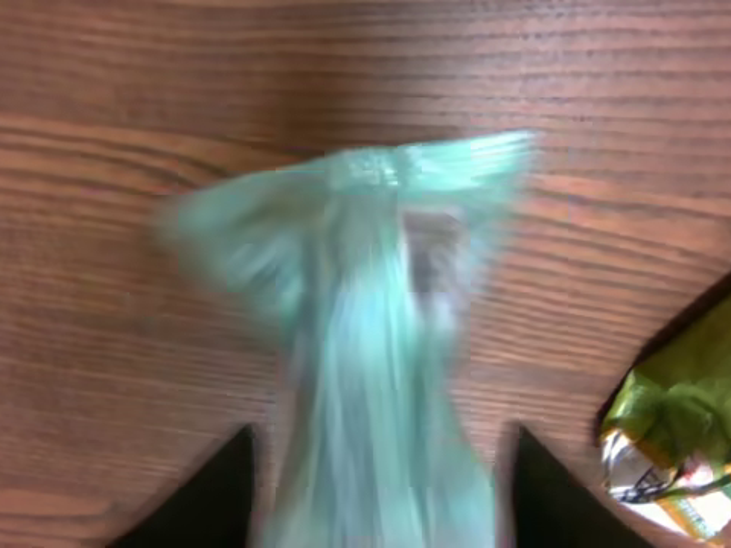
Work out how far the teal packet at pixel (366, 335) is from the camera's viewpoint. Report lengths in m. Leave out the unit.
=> 0.183
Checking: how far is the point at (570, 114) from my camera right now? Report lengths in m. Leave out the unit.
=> 0.163
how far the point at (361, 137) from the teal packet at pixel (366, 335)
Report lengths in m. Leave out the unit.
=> 0.071
